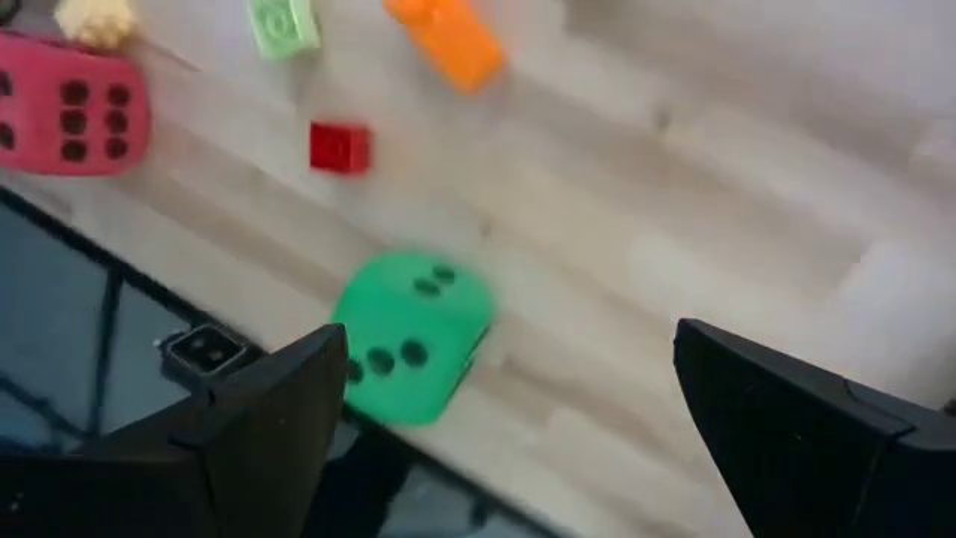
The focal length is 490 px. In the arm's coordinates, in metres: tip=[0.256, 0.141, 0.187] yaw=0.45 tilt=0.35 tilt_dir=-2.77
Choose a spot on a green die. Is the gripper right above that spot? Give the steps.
Green die: at (411, 336)
Where the gripper would land: (611, 194)
Offset right in the picture ≈ -0.089 m
Offset up in the picture ≈ -0.067 m
Picture right, in the arm's axes = (cos(yaw), sin(yaw)) = (cos(0.45), sin(0.45)) = (0.900, 0.435)
Picture up, in the arm's axes = (-sin(yaw), cos(yaw)) = (-0.435, 0.900)
Move = offset right × picture right + offset up × picture up = -0.089 × (0.900, 0.435) + (-0.067) × (-0.435, 0.900) = (-0.051, -0.099) m
Goal = tip + move = (0.256, 0.141) + (-0.051, -0.099) = (0.205, 0.042) m
Distance to move = √((-0.051)² + (-0.099)²) = 0.111 m
Lined up (within 0.02 m)? 0.111 ≥ 0.02, so no
